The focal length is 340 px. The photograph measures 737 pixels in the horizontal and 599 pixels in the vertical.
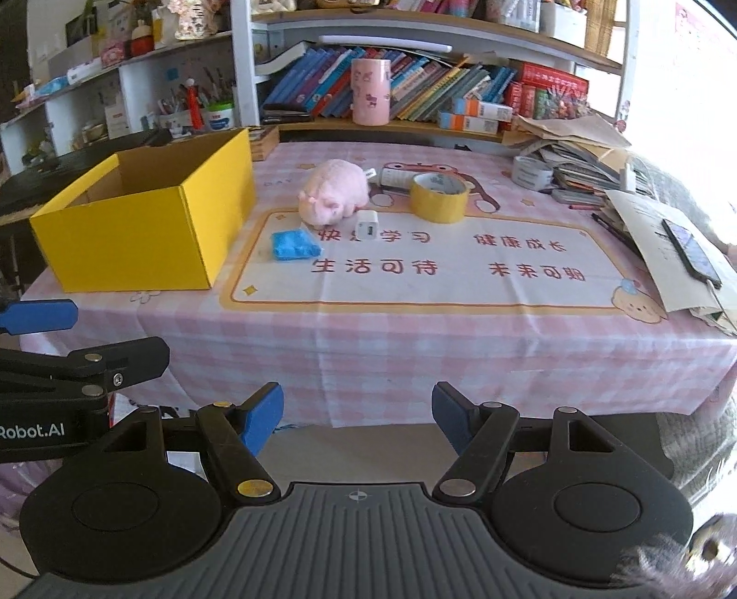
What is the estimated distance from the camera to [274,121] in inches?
28.97

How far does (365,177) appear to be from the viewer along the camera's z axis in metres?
0.429

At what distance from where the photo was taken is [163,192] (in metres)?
0.255

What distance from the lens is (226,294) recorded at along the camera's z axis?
33.0 cm

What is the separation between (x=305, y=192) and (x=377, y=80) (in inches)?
17.77

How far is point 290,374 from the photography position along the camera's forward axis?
0.345 metres

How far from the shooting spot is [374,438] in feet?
3.222

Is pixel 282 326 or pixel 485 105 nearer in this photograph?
pixel 282 326

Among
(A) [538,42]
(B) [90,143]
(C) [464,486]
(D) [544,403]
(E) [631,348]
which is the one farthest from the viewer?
(B) [90,143]

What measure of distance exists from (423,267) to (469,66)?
0.663 meters

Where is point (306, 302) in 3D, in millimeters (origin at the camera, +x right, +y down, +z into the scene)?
(-46, -4, 322)

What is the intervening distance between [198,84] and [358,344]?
102.3 centimetres

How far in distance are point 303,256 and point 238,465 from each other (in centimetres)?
32.0

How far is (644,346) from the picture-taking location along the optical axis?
0.944ft

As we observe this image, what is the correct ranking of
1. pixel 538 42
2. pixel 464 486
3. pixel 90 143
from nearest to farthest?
pixel 464 486
pixel 538 42
pixel 90 143

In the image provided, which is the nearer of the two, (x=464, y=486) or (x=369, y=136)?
(x=464, y=486)

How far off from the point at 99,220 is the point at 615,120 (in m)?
1.044

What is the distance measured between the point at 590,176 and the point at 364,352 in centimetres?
60.4

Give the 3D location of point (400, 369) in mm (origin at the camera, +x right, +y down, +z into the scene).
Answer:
(43, 60, 327)

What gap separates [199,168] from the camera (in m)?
0.287

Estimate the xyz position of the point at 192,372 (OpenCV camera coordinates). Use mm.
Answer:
(-189, 77, 365)

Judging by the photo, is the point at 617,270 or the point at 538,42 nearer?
the point at 617,270

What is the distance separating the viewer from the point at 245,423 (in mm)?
98
